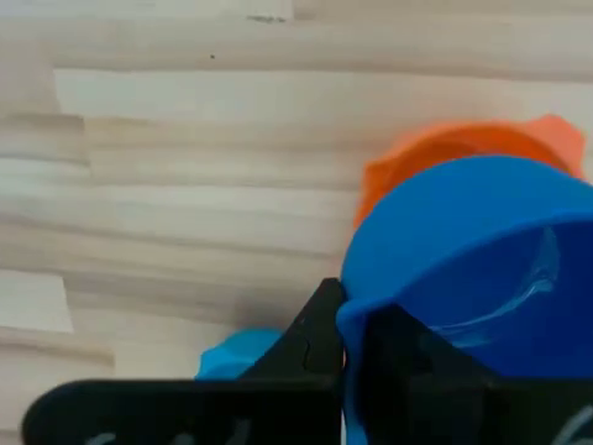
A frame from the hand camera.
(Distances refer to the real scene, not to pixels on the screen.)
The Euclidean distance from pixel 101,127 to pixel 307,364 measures 19.6 cm.
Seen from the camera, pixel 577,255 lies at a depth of 12.6 cm.
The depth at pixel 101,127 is 21.3 cm.
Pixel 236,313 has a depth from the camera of 23.7 cm.
